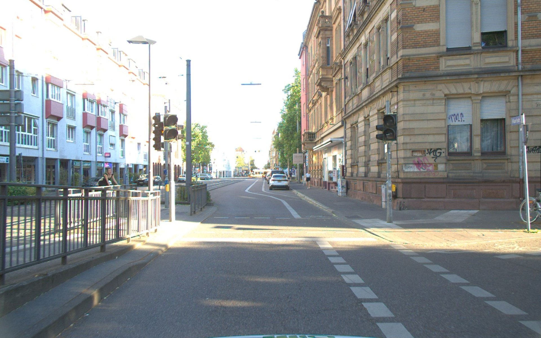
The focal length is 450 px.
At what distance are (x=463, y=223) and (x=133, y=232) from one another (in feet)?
28.8

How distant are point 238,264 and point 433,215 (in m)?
9.26

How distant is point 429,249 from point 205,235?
509 centimetres

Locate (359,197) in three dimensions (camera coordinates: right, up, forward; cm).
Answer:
(454, -157, 2430)

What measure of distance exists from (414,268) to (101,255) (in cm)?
483

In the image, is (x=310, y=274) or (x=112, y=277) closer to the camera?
(x=112, y=277)

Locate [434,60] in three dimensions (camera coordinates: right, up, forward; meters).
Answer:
(5.93, 3.74, 16.97)

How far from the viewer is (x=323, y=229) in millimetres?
11828

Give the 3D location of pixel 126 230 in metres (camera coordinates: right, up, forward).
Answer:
(-2.73, -1.13, 8.34)

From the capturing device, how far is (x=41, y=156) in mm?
40071

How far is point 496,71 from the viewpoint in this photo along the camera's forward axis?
53.2ft

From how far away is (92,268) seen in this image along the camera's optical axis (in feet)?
20.4

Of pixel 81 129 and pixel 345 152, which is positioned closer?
pixel 345 152

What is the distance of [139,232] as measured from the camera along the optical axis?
30.2 feet

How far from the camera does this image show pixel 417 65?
17090mm

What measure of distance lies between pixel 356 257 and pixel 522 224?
666 cm

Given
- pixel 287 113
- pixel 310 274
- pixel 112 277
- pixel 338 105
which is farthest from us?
pixel 287 113

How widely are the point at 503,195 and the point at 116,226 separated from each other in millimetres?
13873

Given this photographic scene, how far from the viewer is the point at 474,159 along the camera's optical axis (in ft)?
54.8

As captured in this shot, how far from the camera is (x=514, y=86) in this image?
53.3 ft

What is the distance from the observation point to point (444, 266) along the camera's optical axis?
23.2 feet

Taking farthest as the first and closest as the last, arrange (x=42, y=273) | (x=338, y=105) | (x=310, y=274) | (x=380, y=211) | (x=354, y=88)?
(x=338, y=105), (x=354, y=88), (x=380, y=211), (x=310, y=274), (x=42, y=273)

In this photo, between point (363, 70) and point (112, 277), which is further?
point (363, 70)
